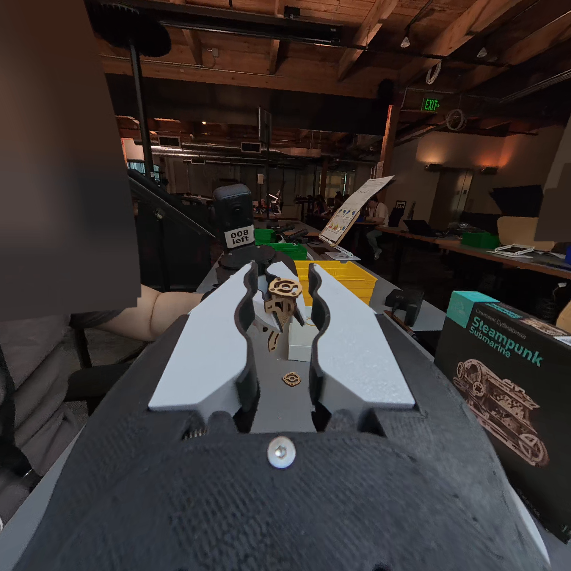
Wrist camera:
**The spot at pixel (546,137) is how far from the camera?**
4287 millimeters

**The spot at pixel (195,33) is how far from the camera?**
3657 millimeters

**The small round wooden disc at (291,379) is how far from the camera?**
410 millimeters

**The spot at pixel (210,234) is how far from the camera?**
838 millimeters

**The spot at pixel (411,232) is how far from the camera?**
2567 millimeters

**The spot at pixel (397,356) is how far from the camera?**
76 millimeters

